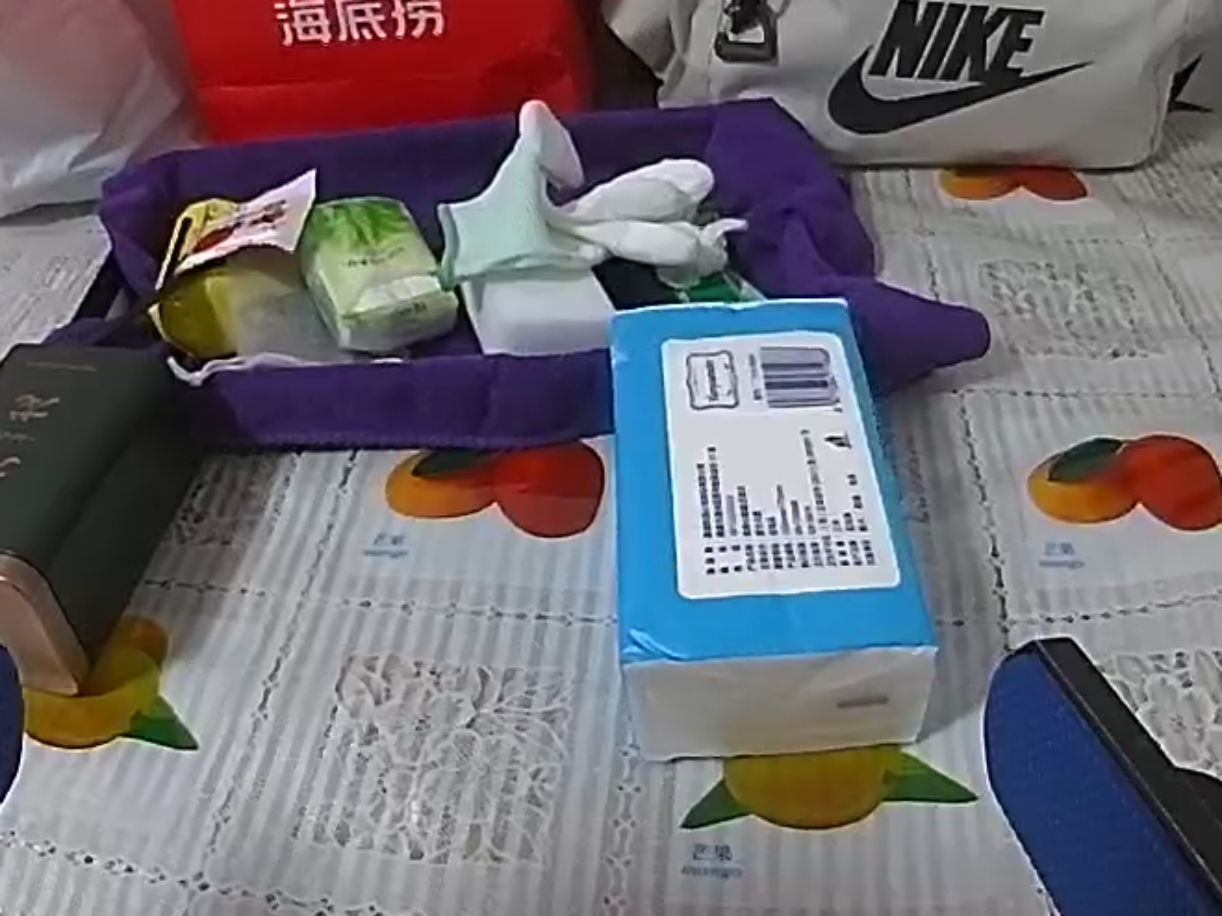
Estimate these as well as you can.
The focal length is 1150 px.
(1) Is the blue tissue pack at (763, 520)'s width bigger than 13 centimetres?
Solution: no
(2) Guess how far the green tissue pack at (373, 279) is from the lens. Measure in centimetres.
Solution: ~49.6 centimetres
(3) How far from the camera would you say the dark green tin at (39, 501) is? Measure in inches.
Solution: ~14.2 inches
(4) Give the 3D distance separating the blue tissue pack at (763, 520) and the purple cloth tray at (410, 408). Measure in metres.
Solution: ~0.162 metres
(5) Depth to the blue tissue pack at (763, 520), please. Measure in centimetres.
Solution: ~32.8 centimetres
